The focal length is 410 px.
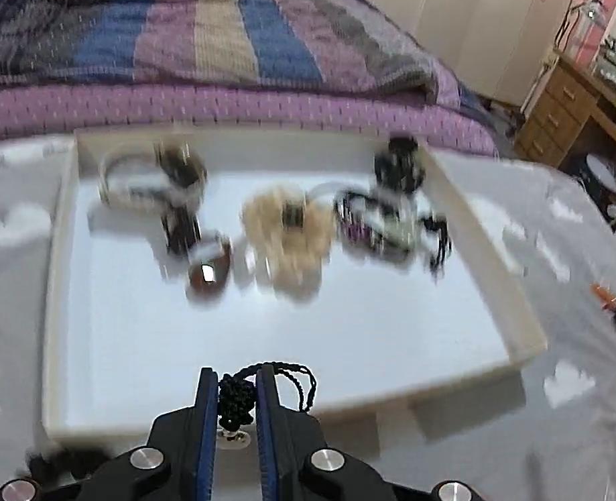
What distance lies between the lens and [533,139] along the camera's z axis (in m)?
2.236

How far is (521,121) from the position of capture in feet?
8.594

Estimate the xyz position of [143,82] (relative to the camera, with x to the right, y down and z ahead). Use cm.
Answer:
(-38.7, -42.4, 90.7)

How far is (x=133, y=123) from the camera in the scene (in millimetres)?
874

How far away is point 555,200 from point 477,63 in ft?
8.208

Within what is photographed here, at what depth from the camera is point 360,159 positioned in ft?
1.267

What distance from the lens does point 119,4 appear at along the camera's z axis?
46.82 inches

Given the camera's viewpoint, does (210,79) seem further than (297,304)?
Yes

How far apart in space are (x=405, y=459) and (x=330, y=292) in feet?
0.407

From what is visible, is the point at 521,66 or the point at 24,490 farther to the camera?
the point at 521,66

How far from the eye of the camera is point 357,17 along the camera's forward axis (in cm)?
151.0

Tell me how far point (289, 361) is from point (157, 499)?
0.612ft

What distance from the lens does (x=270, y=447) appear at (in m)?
0.081

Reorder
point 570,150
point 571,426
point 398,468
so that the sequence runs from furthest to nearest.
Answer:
1. point 570,150
2. point 571,426
3. point 398,468

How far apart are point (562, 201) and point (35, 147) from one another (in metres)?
0.633

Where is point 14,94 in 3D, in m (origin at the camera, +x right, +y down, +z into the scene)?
(-0.714, -0.416, 0.799)

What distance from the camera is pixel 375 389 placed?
250 millimetres

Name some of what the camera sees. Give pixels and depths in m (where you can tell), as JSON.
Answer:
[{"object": "cream scrunchie", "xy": [285, 237], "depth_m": 0.296}, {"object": "wooden desk", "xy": [596, 119]}, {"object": "brown pendant", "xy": [208, 269], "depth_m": 0.262}, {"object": "white watch", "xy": [129, 180]}, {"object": "black cord bracelet", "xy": [236, 401]}, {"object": "white tray", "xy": [57, 280], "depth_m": 0.212}]
